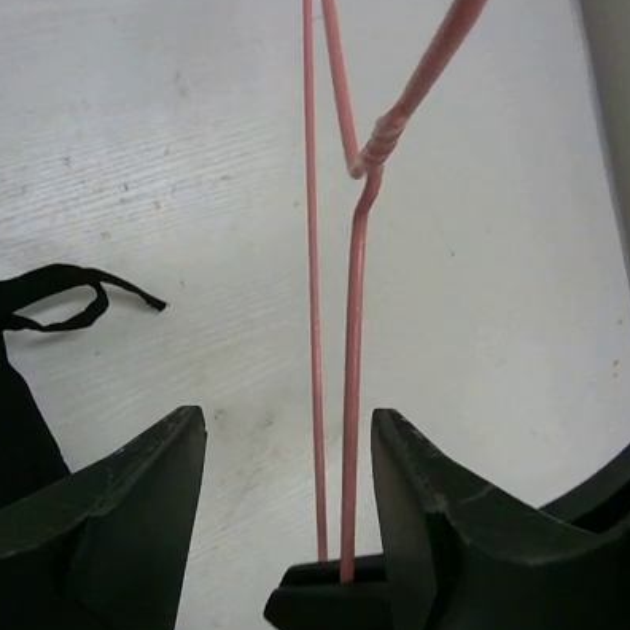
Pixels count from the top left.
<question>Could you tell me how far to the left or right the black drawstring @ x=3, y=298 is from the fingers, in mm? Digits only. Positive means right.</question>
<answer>-130</answer>
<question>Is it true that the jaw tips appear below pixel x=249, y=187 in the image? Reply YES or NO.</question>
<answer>YES.</answer>
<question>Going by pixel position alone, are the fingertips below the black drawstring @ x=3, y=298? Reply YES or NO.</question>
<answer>YES.</answer>
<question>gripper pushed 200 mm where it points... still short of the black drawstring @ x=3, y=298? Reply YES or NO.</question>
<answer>NO.</answer>
